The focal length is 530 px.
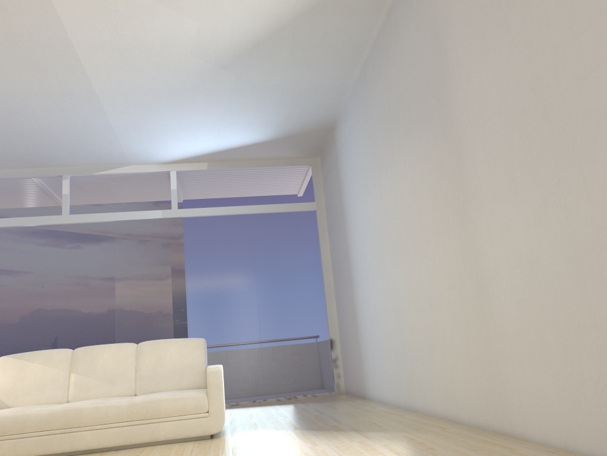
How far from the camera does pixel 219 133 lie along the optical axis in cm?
709

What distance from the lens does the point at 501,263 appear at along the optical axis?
3.11m

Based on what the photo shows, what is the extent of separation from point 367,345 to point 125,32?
13.7 ft

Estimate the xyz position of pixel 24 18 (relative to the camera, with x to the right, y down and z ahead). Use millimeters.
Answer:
(-2384, -1783, 4485)

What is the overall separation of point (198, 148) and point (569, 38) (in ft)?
19.0

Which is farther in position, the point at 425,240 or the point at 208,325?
the point at 208,325

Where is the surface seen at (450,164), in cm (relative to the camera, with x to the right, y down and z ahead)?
(104, -45, 371)

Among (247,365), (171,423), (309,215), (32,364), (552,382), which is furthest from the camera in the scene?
(309,215)

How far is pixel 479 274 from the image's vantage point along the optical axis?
3.39 m

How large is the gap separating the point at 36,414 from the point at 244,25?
3.74 meters

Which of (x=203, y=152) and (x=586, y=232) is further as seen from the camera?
(x=203, y=152)

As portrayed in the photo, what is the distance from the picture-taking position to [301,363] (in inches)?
298

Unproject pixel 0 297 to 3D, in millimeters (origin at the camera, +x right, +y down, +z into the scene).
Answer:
(-6467, 1476, 11235)

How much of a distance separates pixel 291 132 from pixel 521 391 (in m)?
5.05

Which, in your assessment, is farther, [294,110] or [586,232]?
[294,110]

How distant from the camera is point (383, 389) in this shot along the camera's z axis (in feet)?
18.5

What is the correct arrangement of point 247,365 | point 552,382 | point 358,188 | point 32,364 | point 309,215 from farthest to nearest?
point 309,215 → point 247,365 → point 358,188 → point 32,364 → point 552,382

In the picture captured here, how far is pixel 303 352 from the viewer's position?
24.9 feet

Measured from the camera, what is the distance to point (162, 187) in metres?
8.73

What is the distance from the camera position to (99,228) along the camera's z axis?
1374 centimetres

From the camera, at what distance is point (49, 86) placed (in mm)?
5563

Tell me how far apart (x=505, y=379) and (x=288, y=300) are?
4826mm

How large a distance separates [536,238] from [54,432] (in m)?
3.74
